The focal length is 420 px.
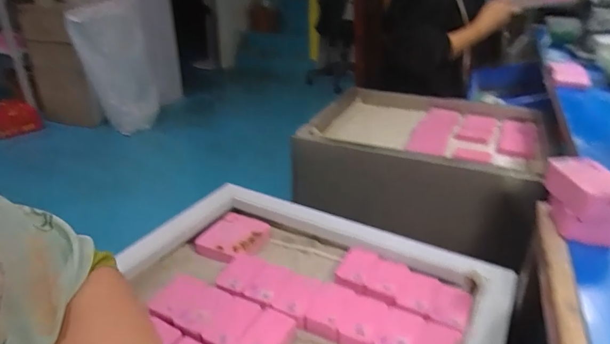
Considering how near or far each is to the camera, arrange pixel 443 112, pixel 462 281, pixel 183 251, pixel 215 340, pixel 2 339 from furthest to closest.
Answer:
1. pixel 443 112
2. pixel 183 251
3. pixel 462 281
4. pixel 215 340
5. pixel 2 339

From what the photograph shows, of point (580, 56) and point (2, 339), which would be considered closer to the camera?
point (2, 339)

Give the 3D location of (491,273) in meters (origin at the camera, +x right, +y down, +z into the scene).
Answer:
(0.253, 0.138, 0.573)

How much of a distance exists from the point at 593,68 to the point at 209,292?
1.093m

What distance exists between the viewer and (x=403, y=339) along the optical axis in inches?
19.71

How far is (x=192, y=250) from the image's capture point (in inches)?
26.55

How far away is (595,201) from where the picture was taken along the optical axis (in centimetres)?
35.2

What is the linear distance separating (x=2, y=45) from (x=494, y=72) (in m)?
2.524

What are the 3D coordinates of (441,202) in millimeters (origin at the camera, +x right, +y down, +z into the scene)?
(273, 60, 847)

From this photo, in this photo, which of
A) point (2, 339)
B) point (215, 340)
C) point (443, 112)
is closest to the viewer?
point (2, 339)

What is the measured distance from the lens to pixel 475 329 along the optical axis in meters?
0.507

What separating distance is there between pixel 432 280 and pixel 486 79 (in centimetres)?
108.3

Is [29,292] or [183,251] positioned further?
[183,251]

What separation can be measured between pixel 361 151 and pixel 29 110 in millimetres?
2276

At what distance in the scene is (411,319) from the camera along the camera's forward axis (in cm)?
53.0

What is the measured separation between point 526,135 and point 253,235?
629 millimetres

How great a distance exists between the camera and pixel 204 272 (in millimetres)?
621

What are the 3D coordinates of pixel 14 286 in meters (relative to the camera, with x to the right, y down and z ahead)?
(-0.161, 0.063, 0.234)

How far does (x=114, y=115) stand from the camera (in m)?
2.445

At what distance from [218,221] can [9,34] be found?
2353 mm

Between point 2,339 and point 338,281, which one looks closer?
point 2,339

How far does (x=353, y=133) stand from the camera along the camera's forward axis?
1045mm

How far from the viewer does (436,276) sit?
596 mm
